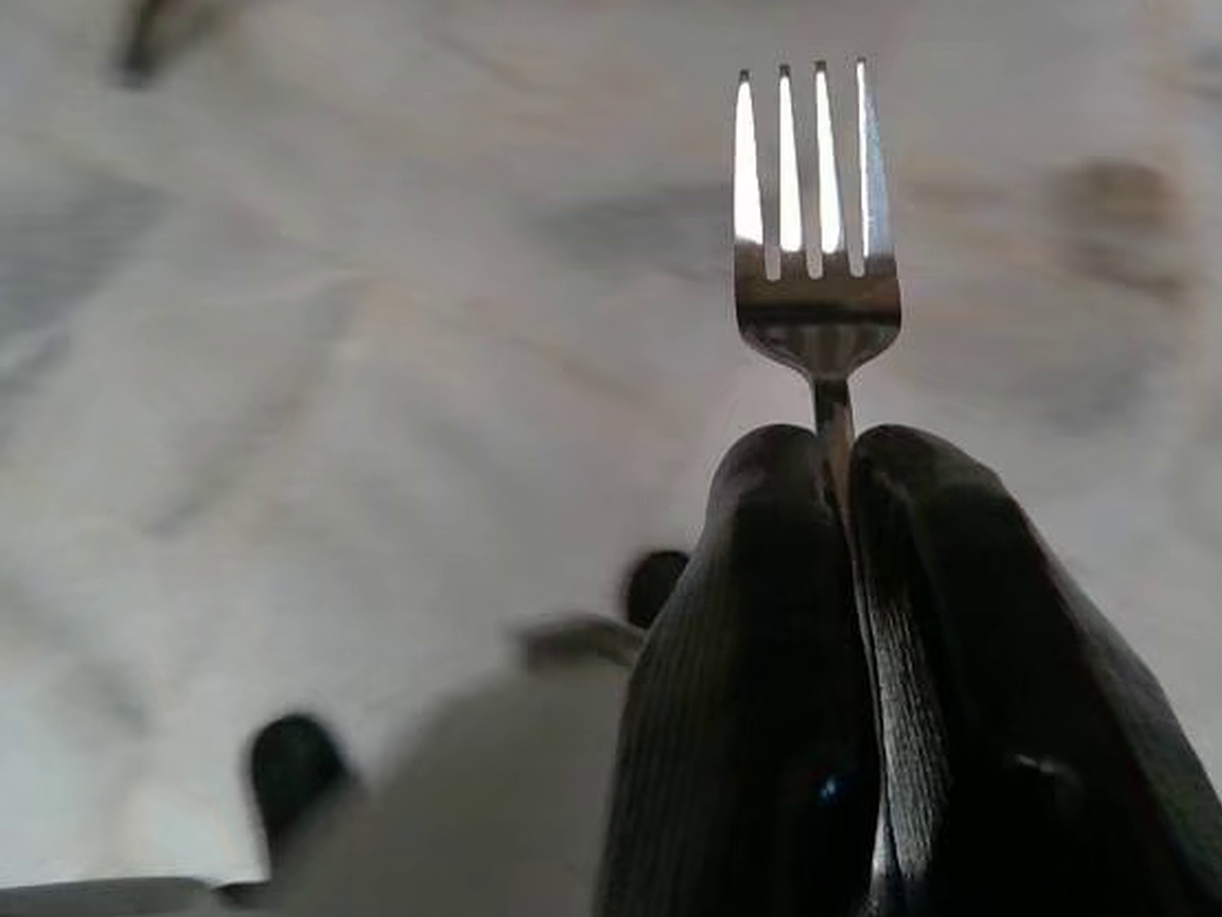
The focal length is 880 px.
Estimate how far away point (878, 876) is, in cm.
6.3
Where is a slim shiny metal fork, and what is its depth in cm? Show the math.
Pixel: (827, 324)
Edges: (736, 309), (898, 288)
Apparent size = √((898 - 736)² + (309 - 288)²) = 163 px
Real size ≈ 2.2 cm
Distance = focal length × real size / apparent size = 880 × 2.2 / 163 = 11.9 cm
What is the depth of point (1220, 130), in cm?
71.0
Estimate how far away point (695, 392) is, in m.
0.649
